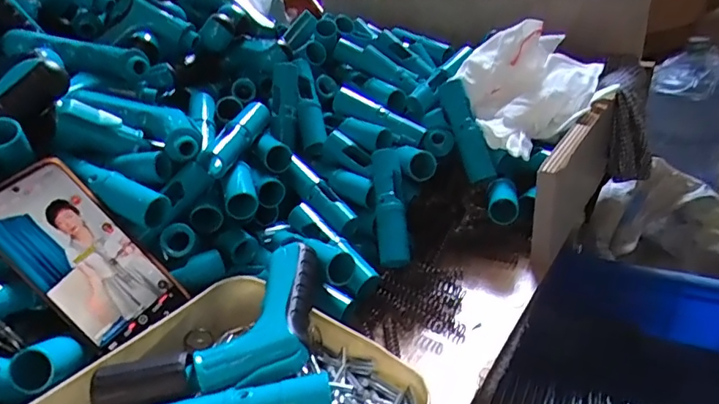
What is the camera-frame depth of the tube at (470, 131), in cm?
56.9
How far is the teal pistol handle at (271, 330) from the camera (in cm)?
38.0
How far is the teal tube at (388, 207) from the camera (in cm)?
50.9
